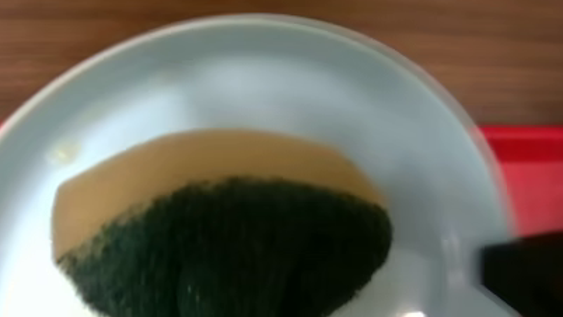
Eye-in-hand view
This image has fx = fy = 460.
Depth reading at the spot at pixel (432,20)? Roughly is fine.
approx. 208 millimetres

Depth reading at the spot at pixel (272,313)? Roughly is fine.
approx. 72 millimetres

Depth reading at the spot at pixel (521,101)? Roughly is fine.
approx. 228 millimetres

